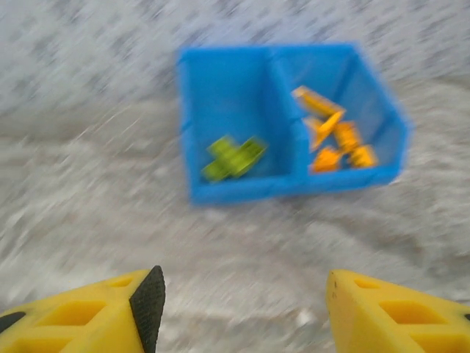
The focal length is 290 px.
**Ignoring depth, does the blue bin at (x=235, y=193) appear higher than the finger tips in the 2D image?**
Yes.

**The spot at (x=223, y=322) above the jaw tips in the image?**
No.

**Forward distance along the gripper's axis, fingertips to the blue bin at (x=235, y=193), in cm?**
The blue bin at (x=235, y=193) is 27.2 centimetres ahead.

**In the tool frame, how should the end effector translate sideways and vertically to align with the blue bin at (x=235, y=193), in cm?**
Shift 0.9 centimetres to the left and 11.5 centimetres down.

